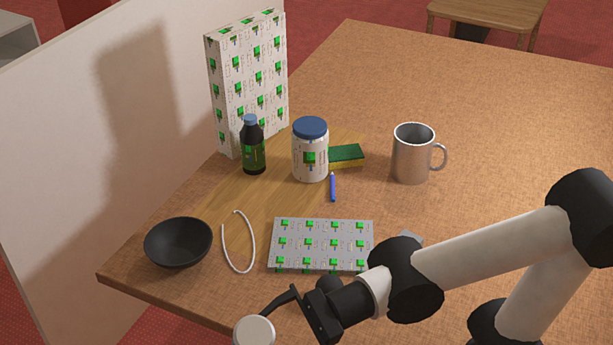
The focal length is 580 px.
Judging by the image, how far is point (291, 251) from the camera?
1150 millimetres

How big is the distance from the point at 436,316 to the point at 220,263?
42.2 cm

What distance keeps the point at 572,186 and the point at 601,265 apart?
0.346ft

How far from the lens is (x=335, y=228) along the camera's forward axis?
1200mm

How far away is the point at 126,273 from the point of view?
1129mm

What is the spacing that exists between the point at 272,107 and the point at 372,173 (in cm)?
29.7

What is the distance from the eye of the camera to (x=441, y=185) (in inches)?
52.07

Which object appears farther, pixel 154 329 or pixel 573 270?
pixel 154 329

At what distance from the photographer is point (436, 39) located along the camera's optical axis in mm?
1892

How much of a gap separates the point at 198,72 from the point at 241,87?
45.9 cm

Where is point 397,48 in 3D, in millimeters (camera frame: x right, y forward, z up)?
(289, 1842, 391)

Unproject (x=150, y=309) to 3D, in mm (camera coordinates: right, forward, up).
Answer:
(-487, 1812, -425)

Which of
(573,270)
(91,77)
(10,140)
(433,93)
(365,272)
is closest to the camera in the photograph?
(573,270)

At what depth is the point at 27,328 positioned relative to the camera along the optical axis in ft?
5.779

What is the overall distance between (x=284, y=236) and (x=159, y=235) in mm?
252

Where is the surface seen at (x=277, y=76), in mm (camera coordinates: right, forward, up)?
(-70, 1396, 231)

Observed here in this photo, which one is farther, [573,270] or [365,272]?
[365,272]

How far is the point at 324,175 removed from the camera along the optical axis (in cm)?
133.3

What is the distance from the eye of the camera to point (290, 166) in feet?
4.535

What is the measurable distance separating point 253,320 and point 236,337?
0.031 meters

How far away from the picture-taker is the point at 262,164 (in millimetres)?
1350

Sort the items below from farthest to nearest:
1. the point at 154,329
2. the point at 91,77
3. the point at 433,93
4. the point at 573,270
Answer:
the point at 154,329, the point at 433,93, the point at 91,77, the point at 573,270

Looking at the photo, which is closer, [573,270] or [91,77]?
[573,270]
